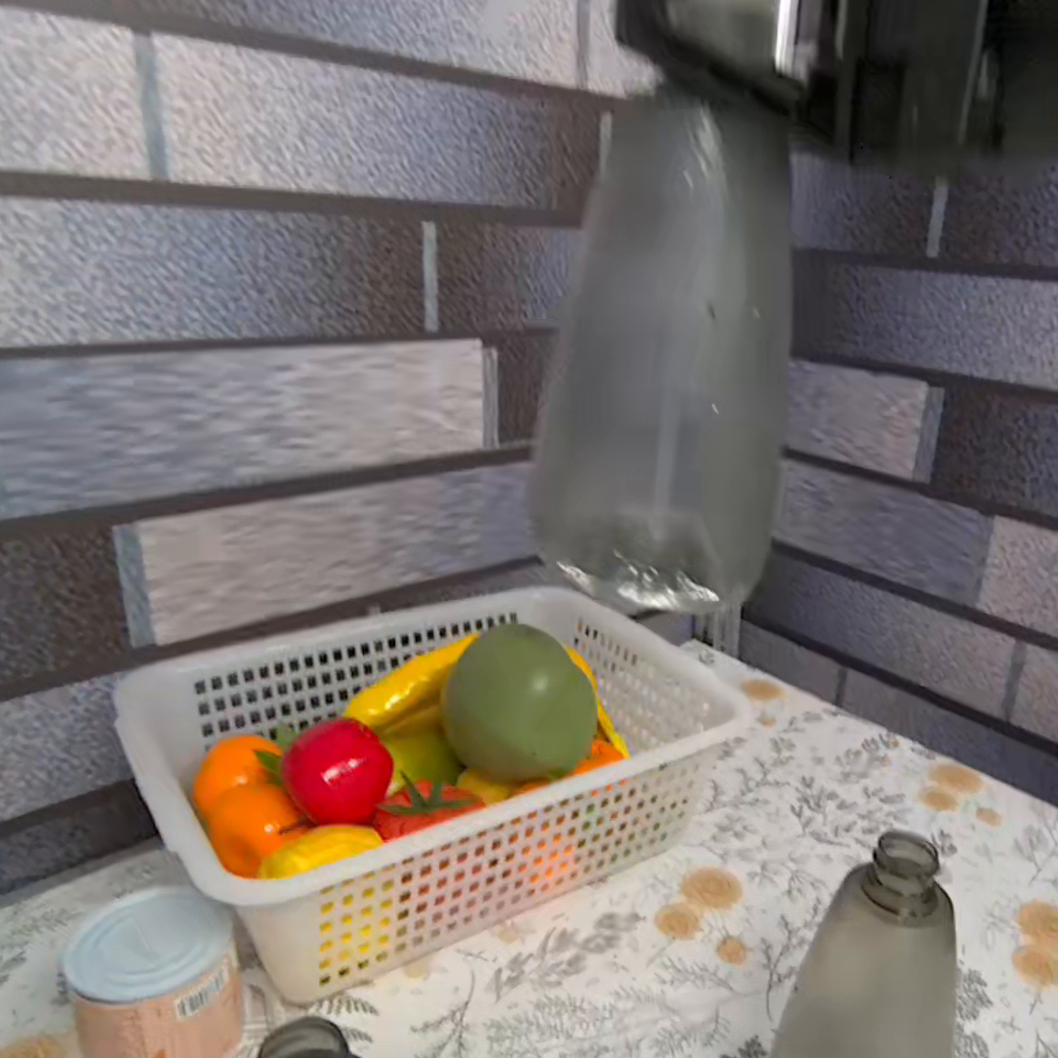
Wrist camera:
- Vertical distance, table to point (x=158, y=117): 41.4 cm
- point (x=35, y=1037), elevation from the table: 0.0 cm
